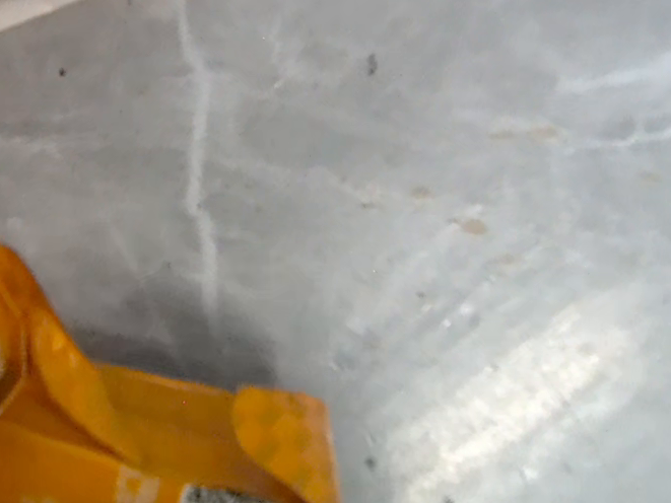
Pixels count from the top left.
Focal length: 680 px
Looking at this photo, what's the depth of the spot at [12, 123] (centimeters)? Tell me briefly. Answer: 9.1 cm, roughly.
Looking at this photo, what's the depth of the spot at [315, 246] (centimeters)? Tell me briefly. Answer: 10.1 cm, roughly.
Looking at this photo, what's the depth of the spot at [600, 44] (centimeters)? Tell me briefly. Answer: 10.5 cm, roughly.
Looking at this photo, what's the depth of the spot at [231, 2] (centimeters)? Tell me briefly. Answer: 9.5 cm, roughly.
